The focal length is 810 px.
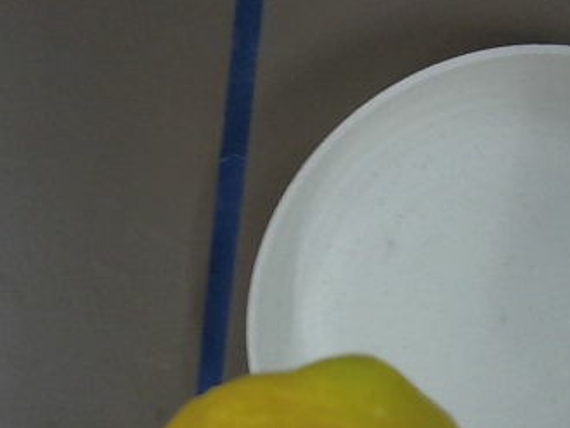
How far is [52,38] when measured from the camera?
0.29m

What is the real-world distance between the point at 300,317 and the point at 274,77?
0.299ft

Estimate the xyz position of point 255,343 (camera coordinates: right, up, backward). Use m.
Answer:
(-0.011, -0.047, -0.291)

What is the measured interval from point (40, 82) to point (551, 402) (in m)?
0.23

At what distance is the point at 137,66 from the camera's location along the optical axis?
0.30 meters

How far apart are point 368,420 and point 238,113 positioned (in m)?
0.19

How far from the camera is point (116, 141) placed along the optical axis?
30.2 cm

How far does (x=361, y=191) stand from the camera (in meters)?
0.30

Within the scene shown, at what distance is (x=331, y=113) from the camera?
306 millimetres

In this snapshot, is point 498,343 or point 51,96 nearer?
point 51,96

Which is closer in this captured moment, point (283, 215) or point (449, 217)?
point (283, 215)

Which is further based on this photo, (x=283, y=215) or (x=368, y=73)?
(x=368, y=73)

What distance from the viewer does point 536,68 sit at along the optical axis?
28.9cm

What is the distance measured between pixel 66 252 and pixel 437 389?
0.15m

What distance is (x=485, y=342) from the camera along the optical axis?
320mm

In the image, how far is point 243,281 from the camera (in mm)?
313

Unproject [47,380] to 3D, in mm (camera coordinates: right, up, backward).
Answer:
(-95, -66, -314)

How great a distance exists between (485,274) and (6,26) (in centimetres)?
20.3

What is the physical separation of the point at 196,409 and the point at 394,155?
18.5 centimetres

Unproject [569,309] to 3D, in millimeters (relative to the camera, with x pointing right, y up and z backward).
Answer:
(111, -37, -320)

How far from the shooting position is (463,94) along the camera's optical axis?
0.969 ft
